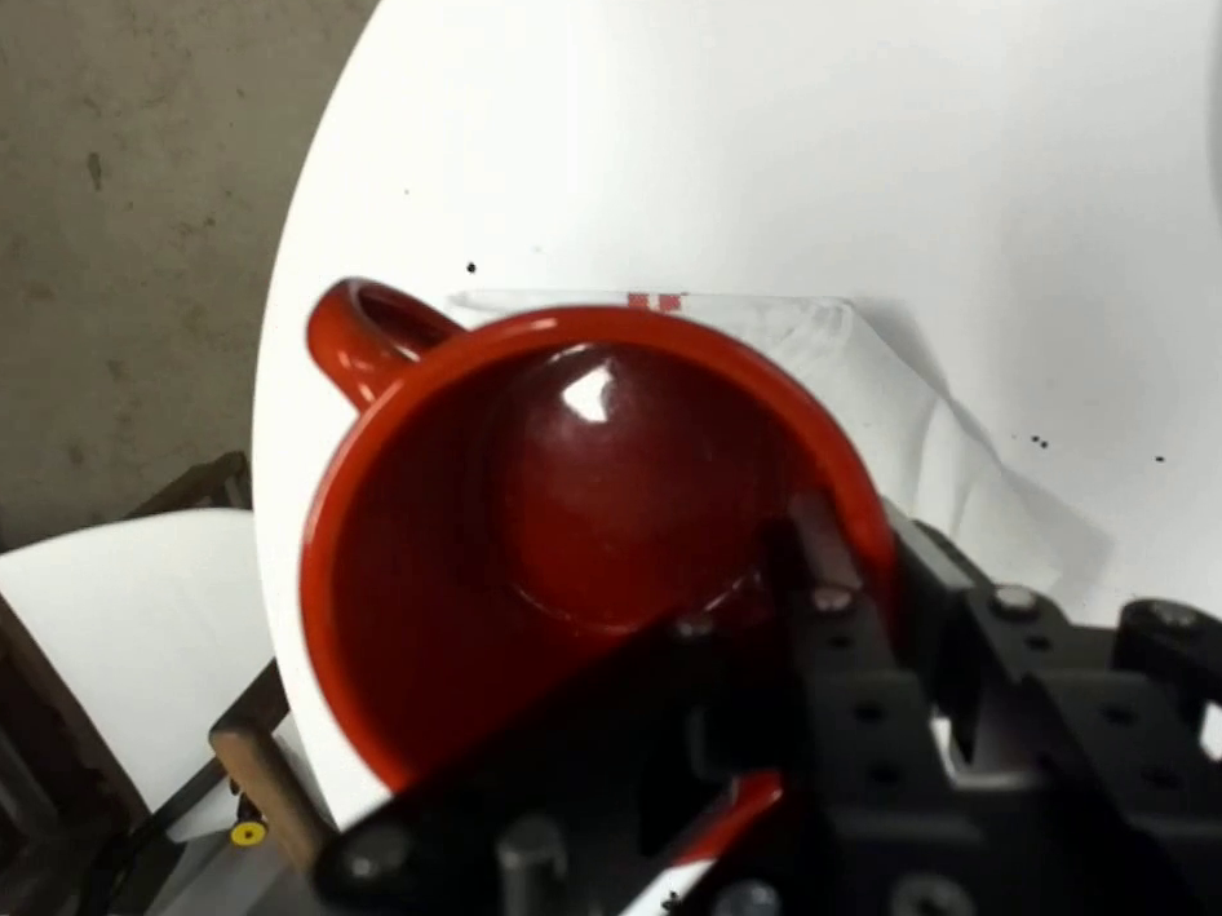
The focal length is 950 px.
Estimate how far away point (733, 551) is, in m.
0.209
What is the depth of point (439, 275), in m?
0.437
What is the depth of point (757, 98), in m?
0.372
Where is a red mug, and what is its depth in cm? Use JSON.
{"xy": [581, 446], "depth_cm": 20.5}
